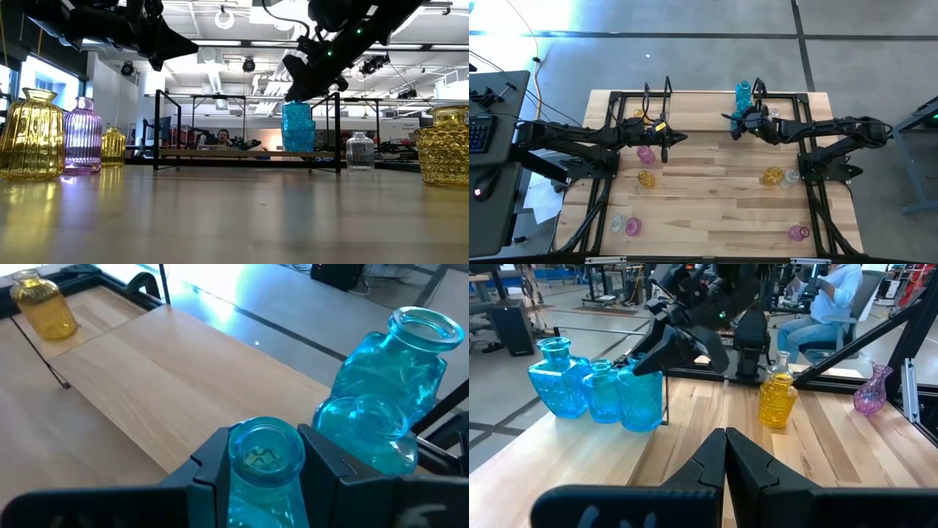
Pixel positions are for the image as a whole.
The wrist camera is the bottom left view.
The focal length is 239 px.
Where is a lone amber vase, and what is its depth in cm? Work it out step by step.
Pixel: (42, 308)
Endpoints: (26, 316), (60, 291)
Span in pixels = sqrt((60 - 26)^2 + (316 - 291)^2) = 42 px
True span ≈ 6.4 cm
Depth = focal length * true span / span in pixels = 239 * 6.4 / 42 = 36.4 cm
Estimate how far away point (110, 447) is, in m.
0.277
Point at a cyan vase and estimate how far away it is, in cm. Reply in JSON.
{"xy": [265, 456], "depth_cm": 9.1}
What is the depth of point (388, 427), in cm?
15.0
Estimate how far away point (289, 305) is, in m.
2.254
